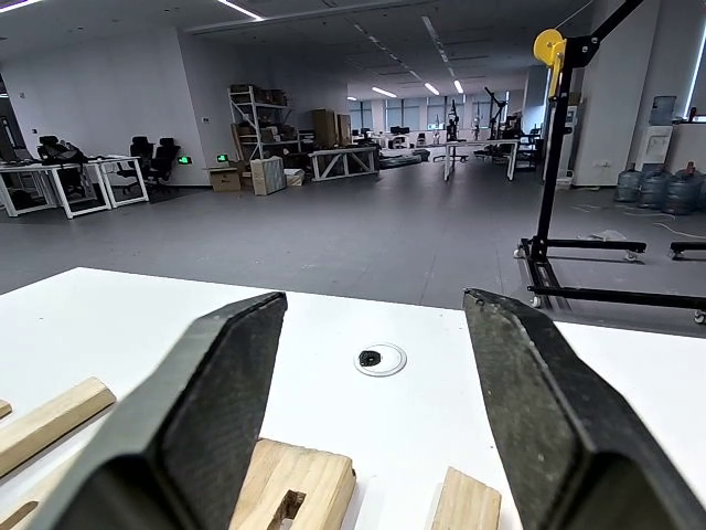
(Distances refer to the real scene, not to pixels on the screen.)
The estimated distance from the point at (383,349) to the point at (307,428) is 5.2 inches.
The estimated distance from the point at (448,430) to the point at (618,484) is 10.3 inches.
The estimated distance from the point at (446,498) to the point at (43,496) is 11.1 inches.
